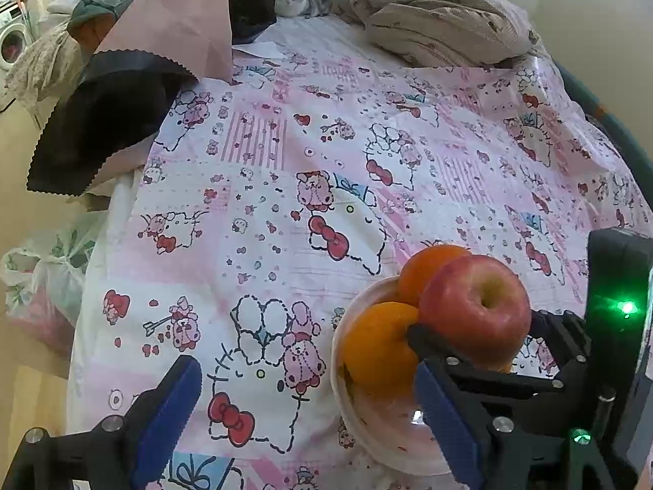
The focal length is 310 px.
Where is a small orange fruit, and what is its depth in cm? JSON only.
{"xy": [378, 358], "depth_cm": 22.0}
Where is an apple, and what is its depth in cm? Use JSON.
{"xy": [474, 301], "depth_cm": 16.6}
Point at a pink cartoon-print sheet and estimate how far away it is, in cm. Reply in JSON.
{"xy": [292, 184], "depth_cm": 35.6}
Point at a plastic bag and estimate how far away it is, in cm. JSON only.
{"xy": [43, 274], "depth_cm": 47.7}
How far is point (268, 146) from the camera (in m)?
0.379
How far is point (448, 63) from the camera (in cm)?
60.2
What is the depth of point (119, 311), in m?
0.237
